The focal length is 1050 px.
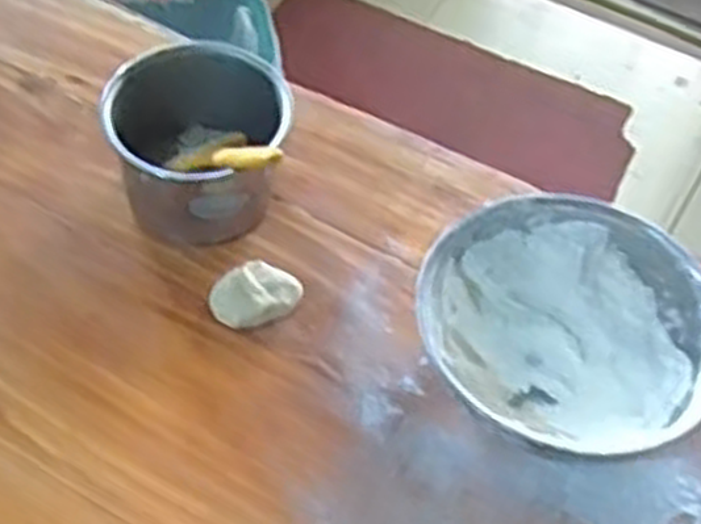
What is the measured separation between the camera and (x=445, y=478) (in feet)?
2.32

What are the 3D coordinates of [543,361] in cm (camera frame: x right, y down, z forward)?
(13.6, 7.2, 76.8)

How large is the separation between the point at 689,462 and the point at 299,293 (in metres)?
0.29

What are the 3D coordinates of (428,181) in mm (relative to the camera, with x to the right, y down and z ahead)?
(62, -65, 873)

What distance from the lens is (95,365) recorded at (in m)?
0.73

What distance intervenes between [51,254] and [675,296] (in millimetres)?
457

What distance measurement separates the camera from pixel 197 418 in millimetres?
719

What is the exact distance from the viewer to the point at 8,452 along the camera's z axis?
68.6 cm

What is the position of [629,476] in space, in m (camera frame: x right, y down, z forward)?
(0.185, 0.144, 0.723)

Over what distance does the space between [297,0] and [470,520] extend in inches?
68.10

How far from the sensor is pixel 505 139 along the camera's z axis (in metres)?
2.11

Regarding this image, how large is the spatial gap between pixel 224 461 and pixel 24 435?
0.14 m

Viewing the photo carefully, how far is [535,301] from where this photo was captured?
30.88 inches

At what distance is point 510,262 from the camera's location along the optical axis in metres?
0.78

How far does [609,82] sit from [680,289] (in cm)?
167.3

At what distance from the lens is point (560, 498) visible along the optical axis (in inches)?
27.90

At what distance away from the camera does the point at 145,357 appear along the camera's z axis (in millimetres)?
742

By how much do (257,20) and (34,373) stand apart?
1134 mm
